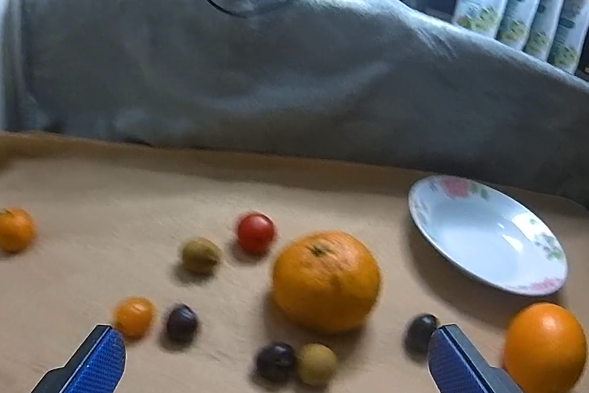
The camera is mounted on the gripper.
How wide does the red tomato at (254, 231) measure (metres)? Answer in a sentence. The physical width of the red tomato at (254, 231) comes out to 0.03 metres.
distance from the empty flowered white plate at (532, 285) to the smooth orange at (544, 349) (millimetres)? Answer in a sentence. As the crow flies, the empty flowered white plate at (532, 285) to the smooth orange at (544, 349) is 113 millimetres.
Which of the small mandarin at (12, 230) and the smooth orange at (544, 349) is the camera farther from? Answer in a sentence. Of the small mandarin at (12, 230) and the smooth orange at (544, 349), the camera is farther from the small mandarin.
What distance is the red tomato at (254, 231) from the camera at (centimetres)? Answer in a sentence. The estimated depth of the red tomato at (254, 231) from the camera is 29 centimetres.
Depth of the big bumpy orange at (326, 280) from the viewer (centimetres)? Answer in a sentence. The camera is separated from the big bumpy orange at (326, 280) by 22 centimetres.
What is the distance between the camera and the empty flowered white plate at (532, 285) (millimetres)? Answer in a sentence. Measured from the camera, the empty flowered white plate at (532, 285) is 284 millimetres away.
